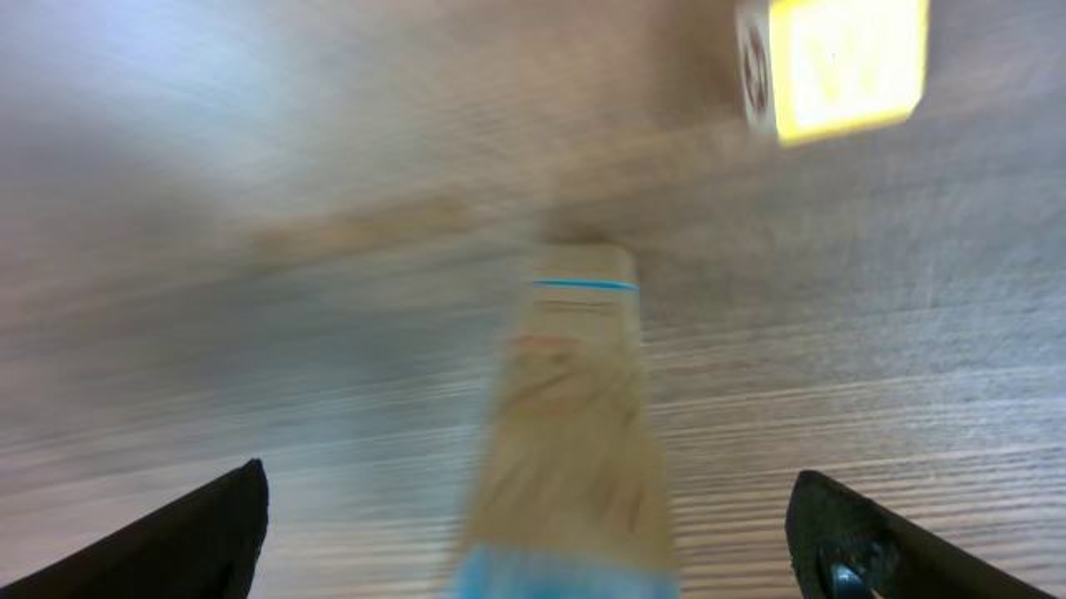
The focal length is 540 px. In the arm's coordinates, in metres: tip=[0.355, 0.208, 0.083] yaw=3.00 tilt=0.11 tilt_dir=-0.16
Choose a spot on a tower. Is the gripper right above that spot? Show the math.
Tower: pixel (567, 400)
Spot straight below the gripper: (559, 289)
Offset right in the image ~ 0.006 m
Offset up in the image ~ 0.015 m, after correcting for the viewing angle (in raw pixels, the point is below the landing spot)
Image right, in the arm's axes = (cos(yaw), sin(yaw)) = (cos(3.00), sin(3.00)) = (-0.990, 0.141)
Image up, in the arm's axes = (-sin(yaw), cos(yaw)) = (-0.141, -0.990)
Move = offset right * image right + offset up * image up = 0.006 * (-0.990, 0.141) + 0.015 * (-0.141, -0.990) = (-0.008, -0.014) m
Goal = tip + move = (0.355, 0.208) + (-0.008, -0.014) = (0.347, 0.194) m
Length of the move = sqrt((-0.008)**2 + (-0.014)**2) = 0.016 m
Lined up (within 0.02 m)? 0.016 < 0.02, so yes
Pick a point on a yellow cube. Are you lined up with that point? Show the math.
Yellow cube: pixel (833, 62)
Spot straight below the gripper: (559, 289)
Offset right in the image ~ 0.058 m
Offset up in the image ~ 0.070 m
Image right, in the arm's axes = (cos(yaw), sin(yaw)) = (cos(3.00), sin(3.00)) = (-0.990, 0.141)
Image up, in the arm's axes = (-sin(yaw), cos(yaw)) = (-0.141, -0.990)
Move = offset right * image right + offset up * image up = 0.058 * (-0.990, 0.141) + 0.070 * (-0.141, -0.990) = (-0.067, -0.061) m
Goal = tip + move = (0.355, 0.208) + (-0.067, -0.061) = (0.288, 0.147) m
Length of the move = sqrt((-0.067)**2 + (-0.061)**2) = 0.091 m
Lined up (within 0.02 m)? 0.091 >= 0.02, so no
